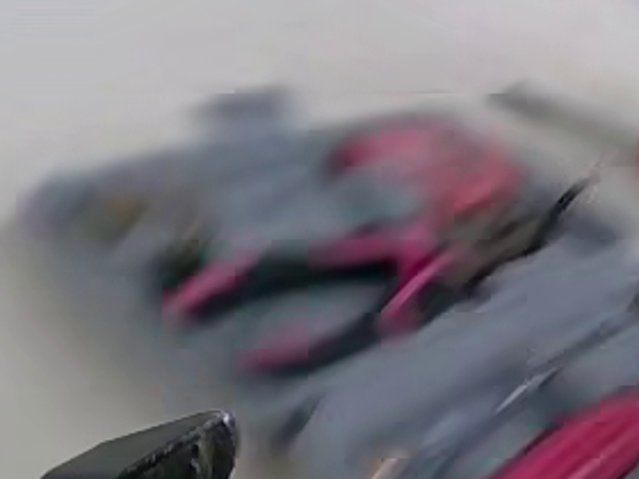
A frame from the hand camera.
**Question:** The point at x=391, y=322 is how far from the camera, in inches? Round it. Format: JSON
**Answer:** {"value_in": 10}

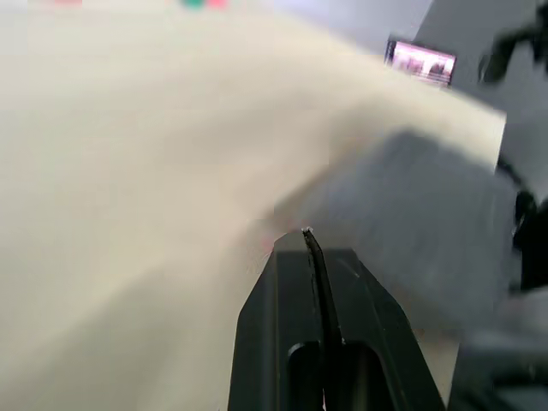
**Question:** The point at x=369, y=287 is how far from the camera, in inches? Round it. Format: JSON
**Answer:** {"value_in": 3}

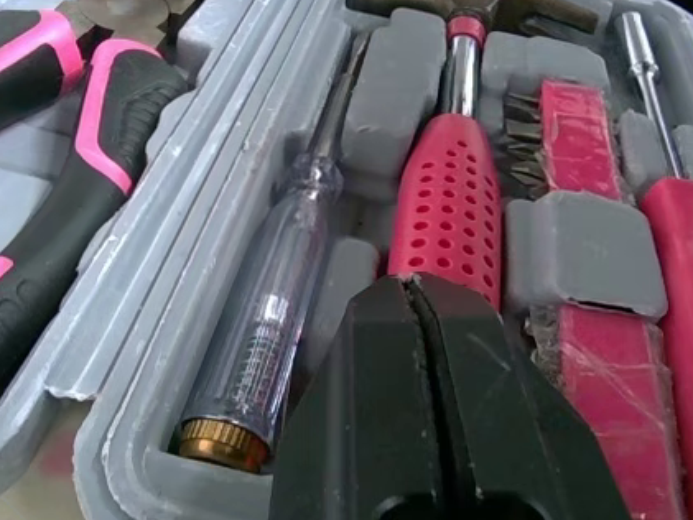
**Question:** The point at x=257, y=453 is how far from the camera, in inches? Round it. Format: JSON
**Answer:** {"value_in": 4}

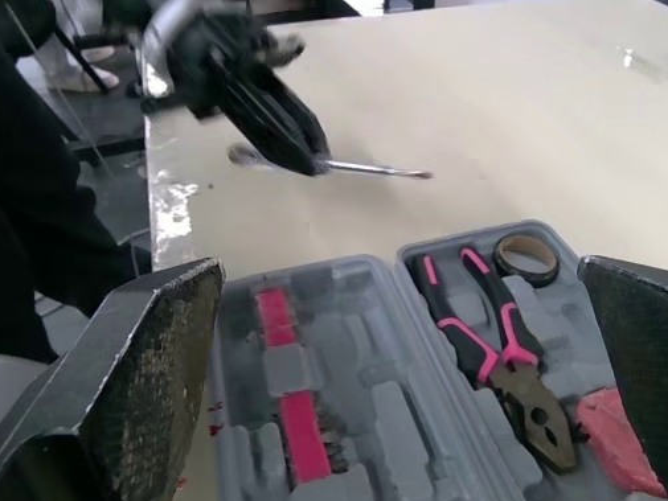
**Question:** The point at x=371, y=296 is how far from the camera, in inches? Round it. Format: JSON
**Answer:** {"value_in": 13}

